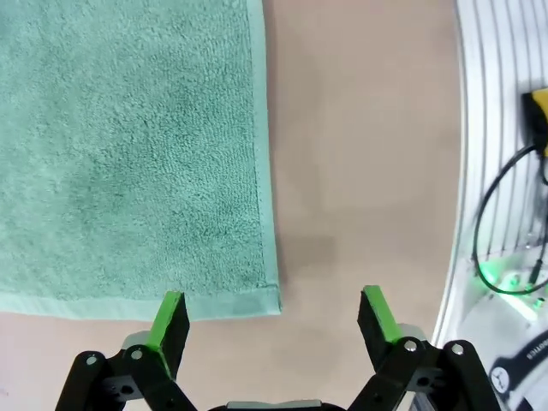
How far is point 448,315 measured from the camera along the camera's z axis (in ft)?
1.271

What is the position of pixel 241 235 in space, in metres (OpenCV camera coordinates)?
(-0.017, 0.013, 0.172)

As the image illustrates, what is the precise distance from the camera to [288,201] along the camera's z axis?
16.6 cm

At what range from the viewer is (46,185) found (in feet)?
0.508

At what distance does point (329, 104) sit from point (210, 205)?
0.269ft

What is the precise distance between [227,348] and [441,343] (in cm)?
37.3

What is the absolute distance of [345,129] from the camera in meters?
0.154

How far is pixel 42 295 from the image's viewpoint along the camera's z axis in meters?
0.183

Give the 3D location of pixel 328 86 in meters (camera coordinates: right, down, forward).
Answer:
(0.028, -0.063, 0.146)

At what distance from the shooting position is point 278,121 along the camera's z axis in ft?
0.497

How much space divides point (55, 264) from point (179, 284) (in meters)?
0.092

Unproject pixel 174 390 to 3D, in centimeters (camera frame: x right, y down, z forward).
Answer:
(-3.0, 5.4, 7.9)

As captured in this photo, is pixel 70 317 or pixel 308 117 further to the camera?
pixel 70 317

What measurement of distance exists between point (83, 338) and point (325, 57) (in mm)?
255

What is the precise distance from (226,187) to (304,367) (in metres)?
0.147

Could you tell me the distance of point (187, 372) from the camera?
8.31 inches

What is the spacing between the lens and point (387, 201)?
169mm

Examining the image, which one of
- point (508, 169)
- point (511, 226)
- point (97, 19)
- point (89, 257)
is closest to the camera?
point (97, 19)

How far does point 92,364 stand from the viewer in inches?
3.35

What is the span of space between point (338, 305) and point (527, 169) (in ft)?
1.121

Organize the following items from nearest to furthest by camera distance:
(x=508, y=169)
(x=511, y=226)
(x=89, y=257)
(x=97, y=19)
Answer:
(x=97, y=19), (x=89, y=257), (x=508, y=169), (x=511, y=226)

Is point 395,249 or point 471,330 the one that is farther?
point 471,330

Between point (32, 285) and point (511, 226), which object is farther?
point (511, 226)
